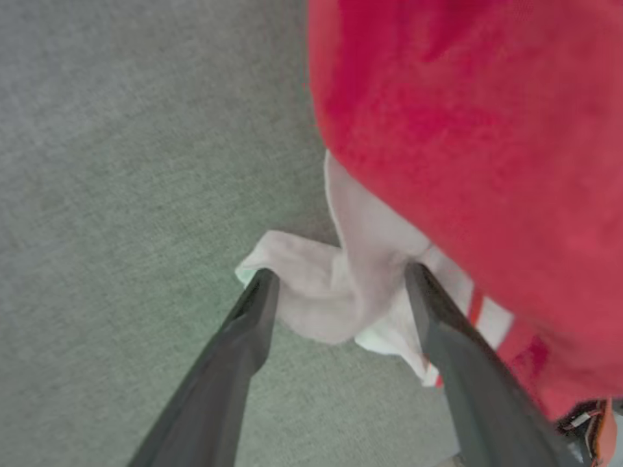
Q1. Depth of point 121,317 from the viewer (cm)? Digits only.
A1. 11.4

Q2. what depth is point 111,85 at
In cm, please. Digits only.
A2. 10.0

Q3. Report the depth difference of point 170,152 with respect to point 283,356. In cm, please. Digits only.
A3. -2.1

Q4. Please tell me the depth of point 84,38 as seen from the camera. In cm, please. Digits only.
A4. 9.7

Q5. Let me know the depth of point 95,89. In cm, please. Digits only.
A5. 10.0

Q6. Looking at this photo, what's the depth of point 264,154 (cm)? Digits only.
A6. 10.6

